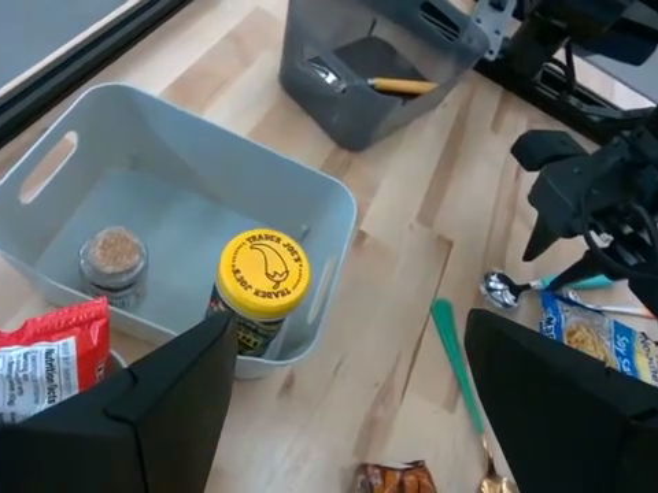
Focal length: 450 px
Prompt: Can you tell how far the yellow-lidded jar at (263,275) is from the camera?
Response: 226 mm.

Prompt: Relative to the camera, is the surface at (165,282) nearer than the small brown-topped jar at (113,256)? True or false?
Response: False.

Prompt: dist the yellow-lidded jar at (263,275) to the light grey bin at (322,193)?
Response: 111 mm.

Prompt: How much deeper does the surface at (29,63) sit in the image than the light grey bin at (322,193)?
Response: 1063 mm.

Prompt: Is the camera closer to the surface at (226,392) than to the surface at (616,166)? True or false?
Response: True.

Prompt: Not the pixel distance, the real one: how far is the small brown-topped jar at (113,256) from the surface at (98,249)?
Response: 9 mm.

